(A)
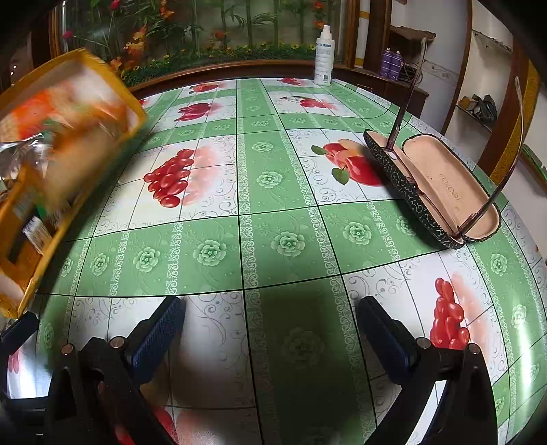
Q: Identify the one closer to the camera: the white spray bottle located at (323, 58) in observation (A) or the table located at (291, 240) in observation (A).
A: The table
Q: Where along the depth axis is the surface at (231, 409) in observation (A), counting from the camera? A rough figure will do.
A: 8 cm
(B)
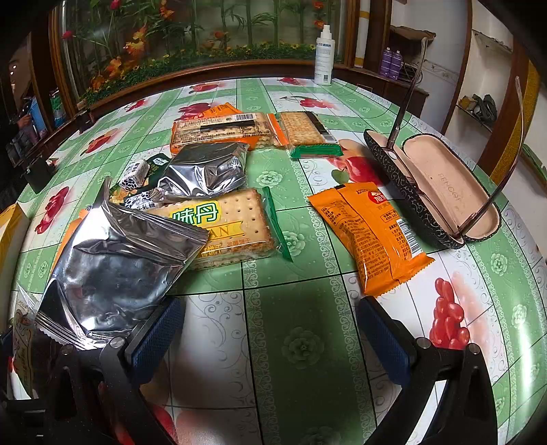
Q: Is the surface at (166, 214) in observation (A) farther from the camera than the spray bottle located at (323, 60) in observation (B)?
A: No
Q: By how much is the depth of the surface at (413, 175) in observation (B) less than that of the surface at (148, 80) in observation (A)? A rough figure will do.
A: 61 cm
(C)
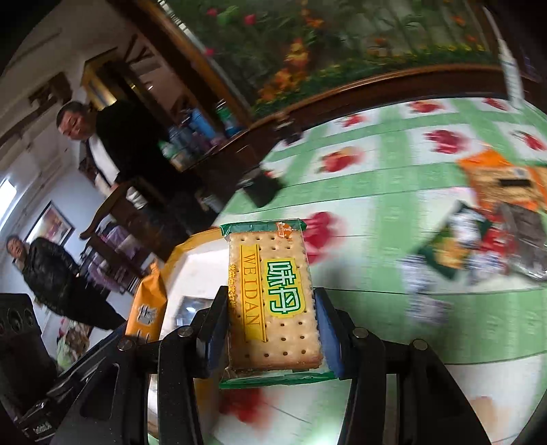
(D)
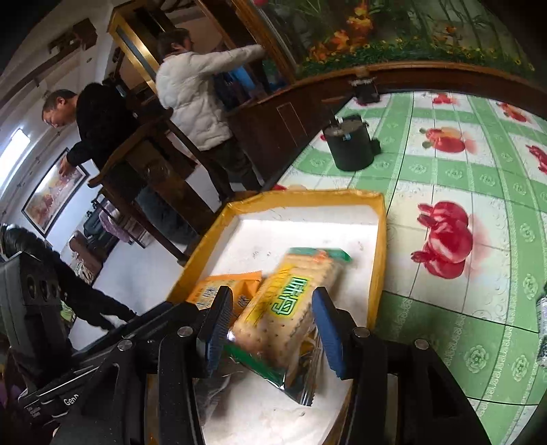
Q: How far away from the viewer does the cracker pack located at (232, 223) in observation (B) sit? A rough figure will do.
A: 13 cm
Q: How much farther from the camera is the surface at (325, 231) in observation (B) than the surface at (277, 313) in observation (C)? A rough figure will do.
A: 4 cm
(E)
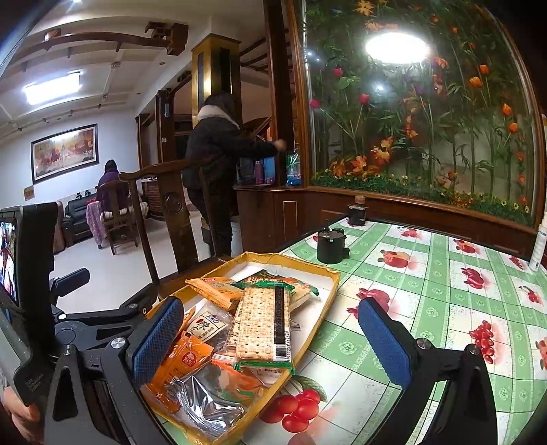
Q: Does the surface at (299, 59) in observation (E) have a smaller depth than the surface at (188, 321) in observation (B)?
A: No
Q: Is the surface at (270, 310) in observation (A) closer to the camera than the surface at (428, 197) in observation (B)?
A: Yes
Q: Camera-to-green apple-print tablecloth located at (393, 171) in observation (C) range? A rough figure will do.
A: 25 cm
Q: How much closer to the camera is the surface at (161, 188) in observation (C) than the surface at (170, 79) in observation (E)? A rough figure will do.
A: 145 cm
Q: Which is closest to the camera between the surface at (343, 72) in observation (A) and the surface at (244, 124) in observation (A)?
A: The surface at (244, 124) in observation (A)
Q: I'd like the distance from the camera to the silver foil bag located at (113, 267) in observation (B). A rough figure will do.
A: 8 cm
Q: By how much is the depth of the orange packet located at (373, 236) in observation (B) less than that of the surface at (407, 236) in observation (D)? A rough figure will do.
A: 4 cm
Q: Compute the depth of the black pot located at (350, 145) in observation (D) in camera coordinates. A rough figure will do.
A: 23 cm
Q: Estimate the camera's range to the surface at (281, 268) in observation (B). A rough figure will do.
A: 13 cm
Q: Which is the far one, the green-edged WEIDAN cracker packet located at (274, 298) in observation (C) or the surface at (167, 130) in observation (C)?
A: The surface at (167, 130) in observation (C)
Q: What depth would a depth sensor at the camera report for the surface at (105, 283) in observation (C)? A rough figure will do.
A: 257 cm
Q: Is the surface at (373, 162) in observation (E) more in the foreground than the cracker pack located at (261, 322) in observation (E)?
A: No
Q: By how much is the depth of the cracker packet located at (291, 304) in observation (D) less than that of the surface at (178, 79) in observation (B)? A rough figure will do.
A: 69 cm
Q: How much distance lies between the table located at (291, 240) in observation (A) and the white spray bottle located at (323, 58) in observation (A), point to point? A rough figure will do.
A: 50 cm
